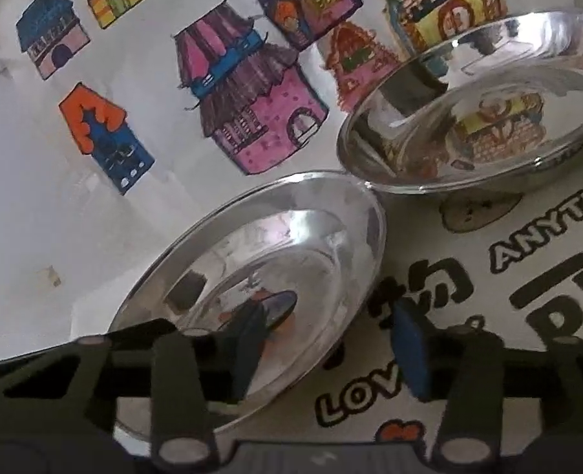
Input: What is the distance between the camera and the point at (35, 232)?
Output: 33.7 cm
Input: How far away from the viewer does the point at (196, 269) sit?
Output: 23.4 cm
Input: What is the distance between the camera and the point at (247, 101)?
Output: 30.1 cm
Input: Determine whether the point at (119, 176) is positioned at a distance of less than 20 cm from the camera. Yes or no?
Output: No
